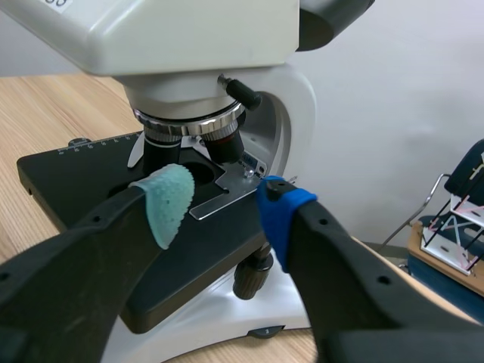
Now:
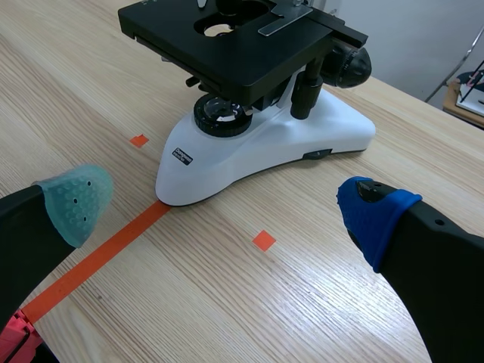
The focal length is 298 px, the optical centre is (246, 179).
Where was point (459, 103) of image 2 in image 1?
[423, 247]
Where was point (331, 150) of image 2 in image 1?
[284, 327]
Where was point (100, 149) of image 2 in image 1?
out of view
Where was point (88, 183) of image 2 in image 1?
moved
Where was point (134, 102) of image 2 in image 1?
hidden
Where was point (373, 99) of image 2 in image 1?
hidden
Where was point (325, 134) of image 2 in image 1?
[277, 309]
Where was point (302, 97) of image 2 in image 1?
[246, 280]
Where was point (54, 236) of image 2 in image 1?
on the gripper
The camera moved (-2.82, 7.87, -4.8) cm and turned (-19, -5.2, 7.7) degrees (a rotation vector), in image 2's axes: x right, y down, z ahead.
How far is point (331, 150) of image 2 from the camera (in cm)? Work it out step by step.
In image 1: (284, 327)
Lens distortion: small
Corrected for the turn = (284, 327) rotated by (19, 5.2, -7.7) degrees = (319, 212)
Parallax in y = 212 − 150 = 62 px
Pixels from centre = 212 − 179 = 33 px
Depth = (focal length × move down − pixels from centre × move ahead) ÷ parallax = (298 × 7.87 − 33 × (-4.8)) ÷ 62 = (2345.26 − (-158.4)) ÷ 62 = 2503.66 ÷ 62 = 40.4 cm
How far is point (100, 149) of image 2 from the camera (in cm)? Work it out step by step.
In image 1: out of view, so can't triangulate
Depth by eye ≈ 38.4 cm
